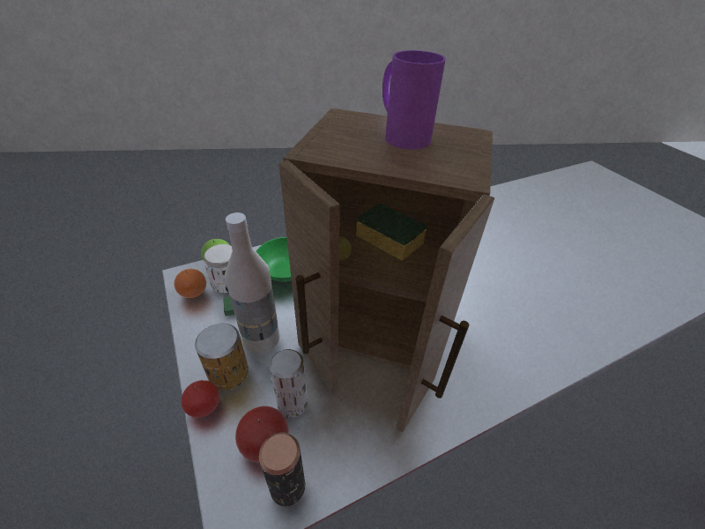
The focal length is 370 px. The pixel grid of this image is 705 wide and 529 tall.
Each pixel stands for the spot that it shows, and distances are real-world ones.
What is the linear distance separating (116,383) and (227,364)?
1426 mm

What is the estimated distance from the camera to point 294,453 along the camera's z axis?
0.483 meters

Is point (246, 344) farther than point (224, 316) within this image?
No

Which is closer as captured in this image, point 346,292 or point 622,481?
point 346,292

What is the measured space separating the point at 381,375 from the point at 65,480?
1.456m

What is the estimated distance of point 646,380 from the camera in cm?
181.2

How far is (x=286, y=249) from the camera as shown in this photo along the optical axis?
961 millimetres

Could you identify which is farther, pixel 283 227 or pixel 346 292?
pixel 283 227

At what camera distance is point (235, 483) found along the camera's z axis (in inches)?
22.65

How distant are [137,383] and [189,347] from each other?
1220 mm

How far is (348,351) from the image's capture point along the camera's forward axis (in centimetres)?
75.3

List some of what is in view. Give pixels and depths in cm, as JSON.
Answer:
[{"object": "sponge", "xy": [390, 231], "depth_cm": 64.9}, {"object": "can", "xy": [283, 468], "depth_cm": 46.9}, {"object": "mug", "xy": [411, 97], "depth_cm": 49.1}]

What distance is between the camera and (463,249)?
16.23 inches

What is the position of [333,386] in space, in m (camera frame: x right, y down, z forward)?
(-0.035, 0.222, 0.683)

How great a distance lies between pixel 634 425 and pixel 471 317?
1388 millimetres

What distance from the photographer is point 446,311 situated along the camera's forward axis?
49.3 cm

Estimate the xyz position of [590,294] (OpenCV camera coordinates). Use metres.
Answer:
(0.576, 0.071, 0.906)

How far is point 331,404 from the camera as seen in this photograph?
676mm
